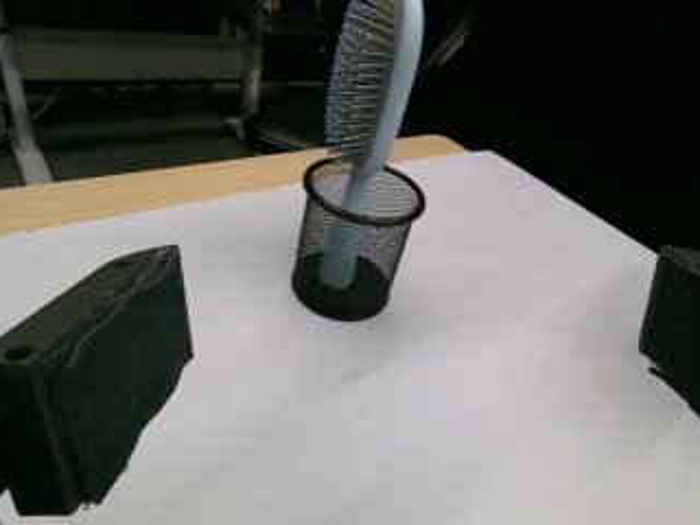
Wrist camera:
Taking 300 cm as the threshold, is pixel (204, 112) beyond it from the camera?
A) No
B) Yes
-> A)
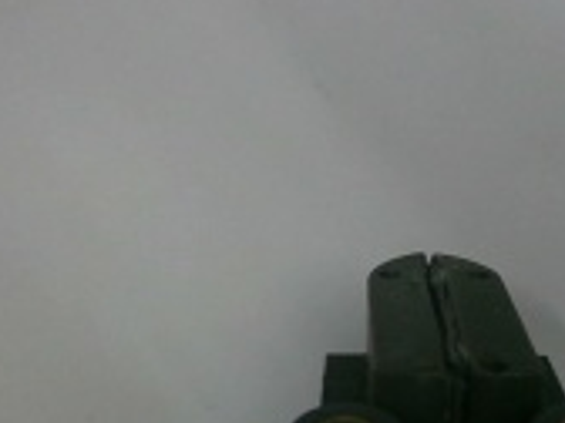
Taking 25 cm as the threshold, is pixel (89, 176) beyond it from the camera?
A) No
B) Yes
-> A)
